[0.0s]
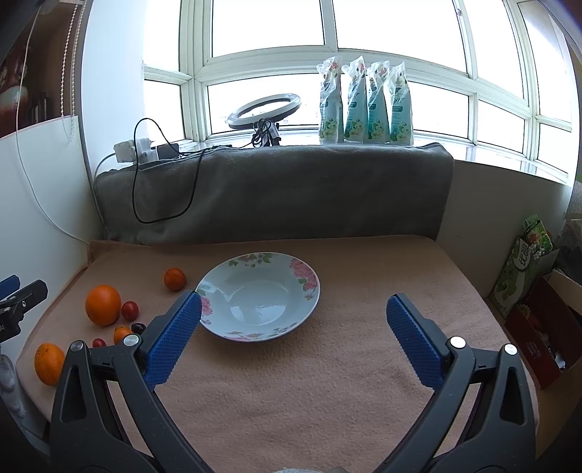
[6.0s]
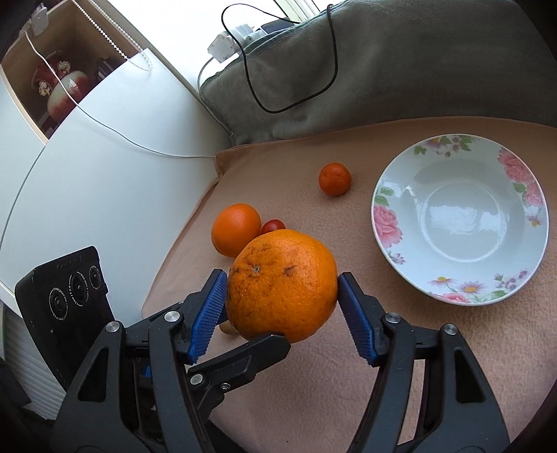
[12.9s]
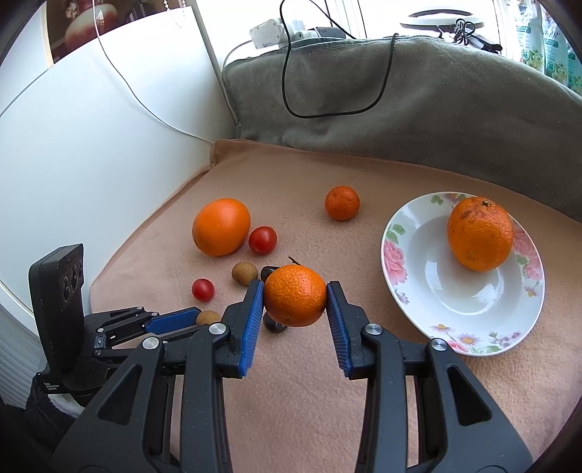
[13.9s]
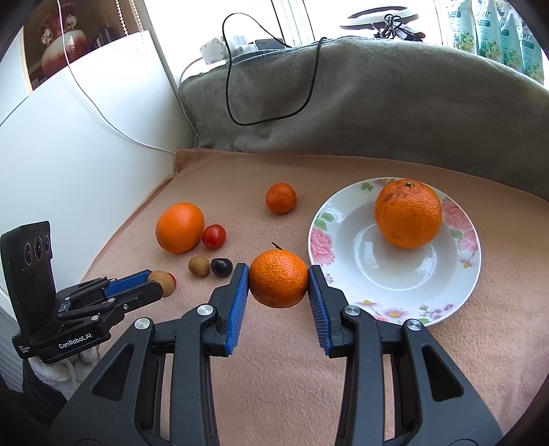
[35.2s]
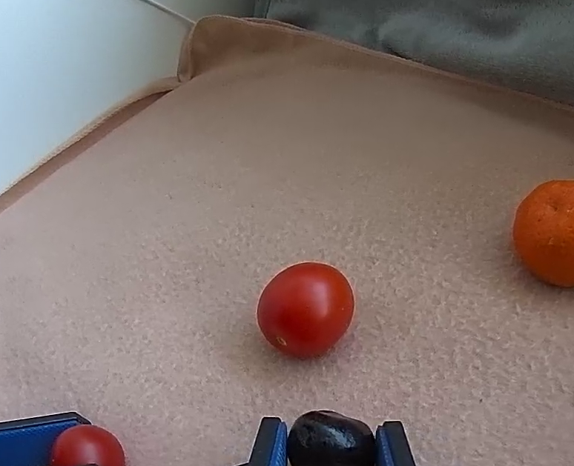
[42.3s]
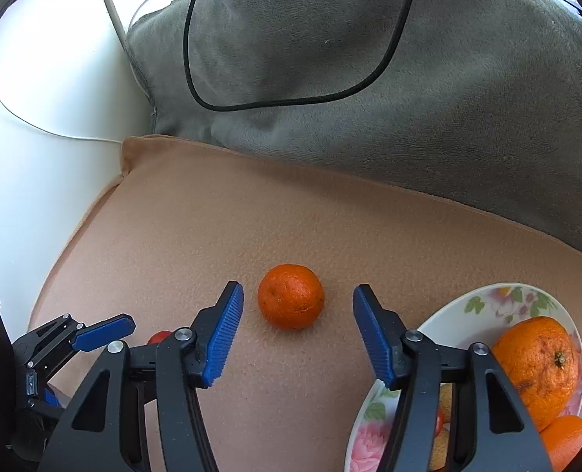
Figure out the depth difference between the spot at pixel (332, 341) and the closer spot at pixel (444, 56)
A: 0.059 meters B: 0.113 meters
A: 0.059 meters
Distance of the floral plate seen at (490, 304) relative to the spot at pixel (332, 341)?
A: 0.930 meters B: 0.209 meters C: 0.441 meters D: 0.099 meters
D: 0.099 meters
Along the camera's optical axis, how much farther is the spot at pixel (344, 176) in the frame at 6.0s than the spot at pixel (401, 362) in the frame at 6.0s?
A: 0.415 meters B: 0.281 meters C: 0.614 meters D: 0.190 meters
D: 0.190 meters
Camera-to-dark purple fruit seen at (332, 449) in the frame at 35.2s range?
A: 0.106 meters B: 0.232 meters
A: 0.106 meters
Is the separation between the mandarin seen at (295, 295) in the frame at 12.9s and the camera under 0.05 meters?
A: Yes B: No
B: No
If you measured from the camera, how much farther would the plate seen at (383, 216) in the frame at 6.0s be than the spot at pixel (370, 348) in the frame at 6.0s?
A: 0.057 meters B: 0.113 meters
B: 0.113 meters
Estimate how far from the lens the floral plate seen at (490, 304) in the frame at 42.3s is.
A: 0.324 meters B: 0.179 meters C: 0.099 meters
C: 0.099 meters
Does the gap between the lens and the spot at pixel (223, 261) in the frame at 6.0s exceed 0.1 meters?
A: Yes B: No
A: Yes
